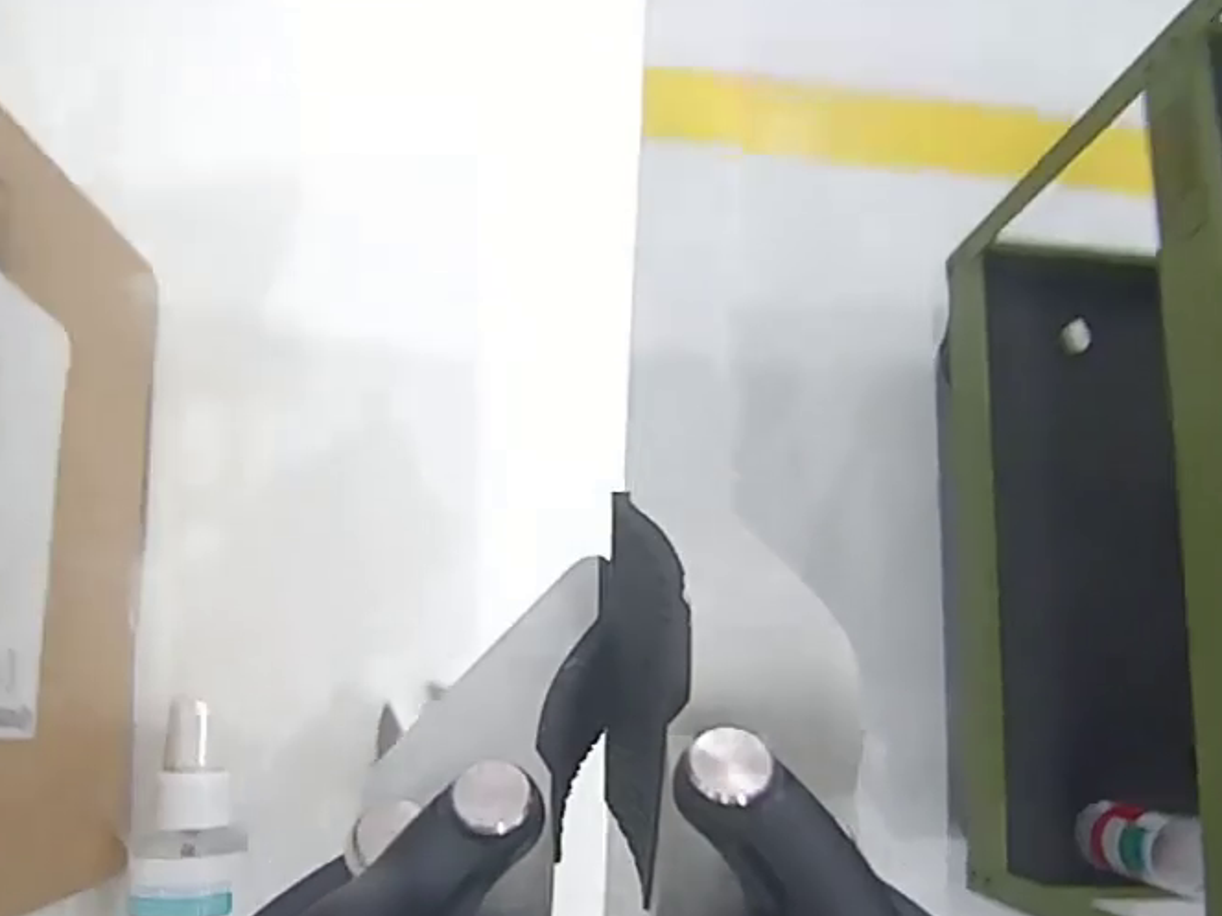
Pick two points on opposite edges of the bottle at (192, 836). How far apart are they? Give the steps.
Real size ≈ 4.2 cm
Edges: (133, 836), (246, 836)
Apparent size = 246 − 133 = 113 px
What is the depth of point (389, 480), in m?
0.35
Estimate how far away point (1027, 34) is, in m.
1.13
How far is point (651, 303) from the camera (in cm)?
100.1
